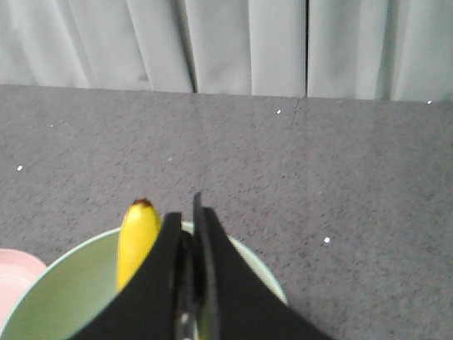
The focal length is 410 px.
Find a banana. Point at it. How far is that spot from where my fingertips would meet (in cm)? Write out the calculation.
Where the fingertips would meet: at (194, 242), depth ≈ 11.7 cm
Banana: at (140, 226), depth ≈ 31.8 cm
Forward = object depth − fingertip depth = 31.8 − 11.7 = 20.1 cm
Right of the fingertips ≈ -3.6 cm
Down from the fingertips ≈ 4.3 cm
Distance = √(forward² + right² + down²) = √(20.1² + (-3.6)² + 4.3²) = 20.9 cm
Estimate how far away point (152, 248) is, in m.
0.09
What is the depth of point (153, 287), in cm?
7.6
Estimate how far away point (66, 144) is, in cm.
66.7
